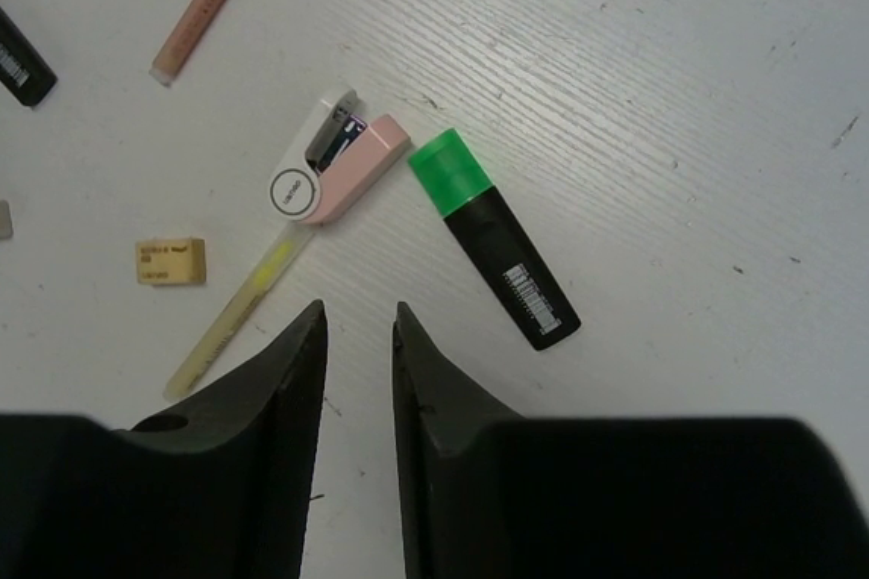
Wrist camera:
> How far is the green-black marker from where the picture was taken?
0.261 m
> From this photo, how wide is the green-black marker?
0.026 m
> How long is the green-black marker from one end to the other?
0.103 m
